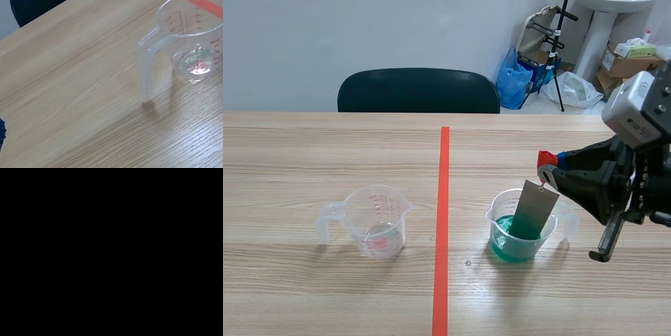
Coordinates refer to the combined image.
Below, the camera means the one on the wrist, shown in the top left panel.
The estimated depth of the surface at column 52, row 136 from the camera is 40 centimetres.
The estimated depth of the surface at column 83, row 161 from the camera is 35 centimetres.
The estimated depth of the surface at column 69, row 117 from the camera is 41 centimetres.
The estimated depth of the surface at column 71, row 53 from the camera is 52 centimetres.
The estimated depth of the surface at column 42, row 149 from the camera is 39 centimetres.
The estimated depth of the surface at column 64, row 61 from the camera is 51 centimetres.
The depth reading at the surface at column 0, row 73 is 55 centimetres.
